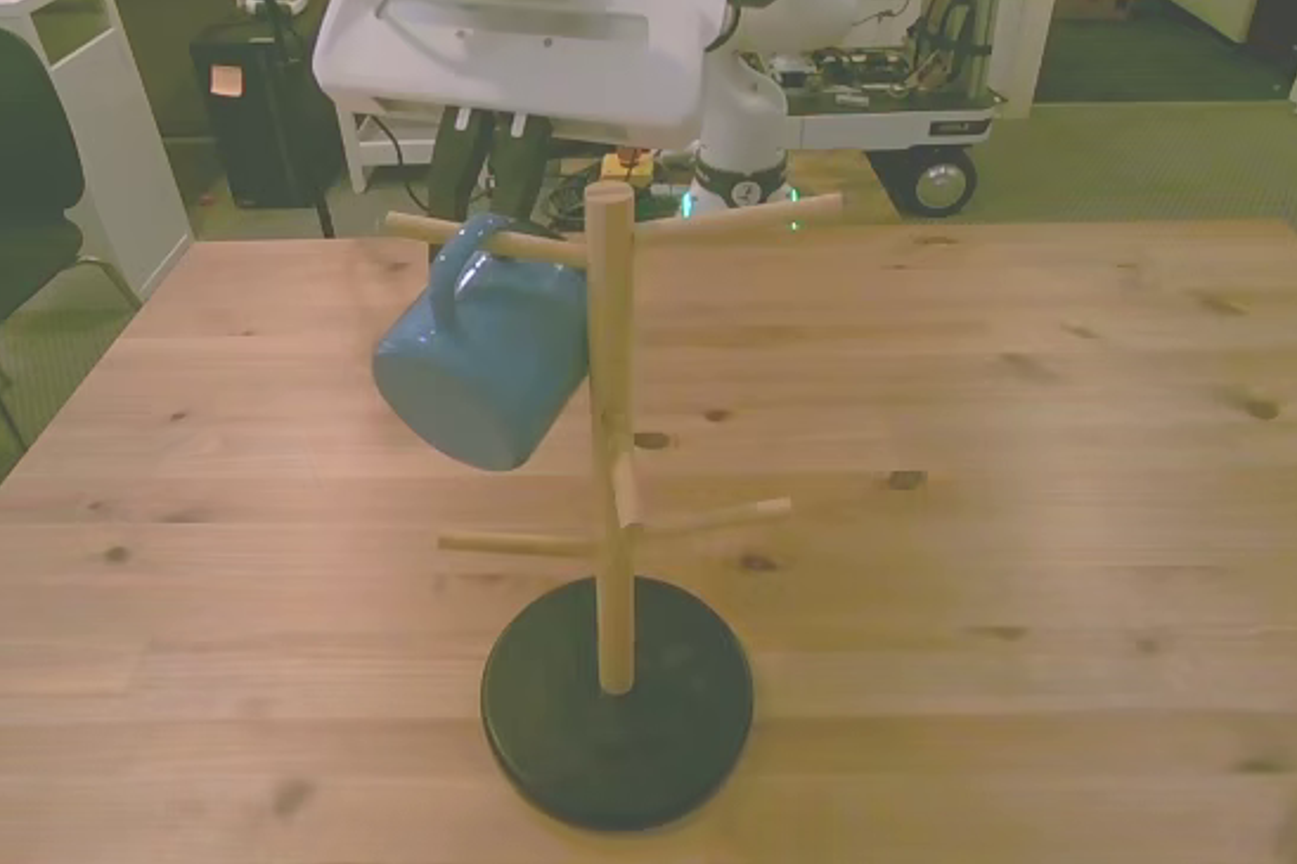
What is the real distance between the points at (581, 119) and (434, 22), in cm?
8.8
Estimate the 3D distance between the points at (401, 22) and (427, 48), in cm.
2.2
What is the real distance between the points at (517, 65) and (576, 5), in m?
0.04
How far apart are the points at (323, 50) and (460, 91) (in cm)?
7.8
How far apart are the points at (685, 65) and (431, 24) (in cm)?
13.1
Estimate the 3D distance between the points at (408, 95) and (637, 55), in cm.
13.0
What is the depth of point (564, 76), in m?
0.45
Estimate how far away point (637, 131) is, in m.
0.45
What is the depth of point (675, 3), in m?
0.45
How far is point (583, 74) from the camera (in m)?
0.45
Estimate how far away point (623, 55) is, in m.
0.44
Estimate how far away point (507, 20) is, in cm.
46.2
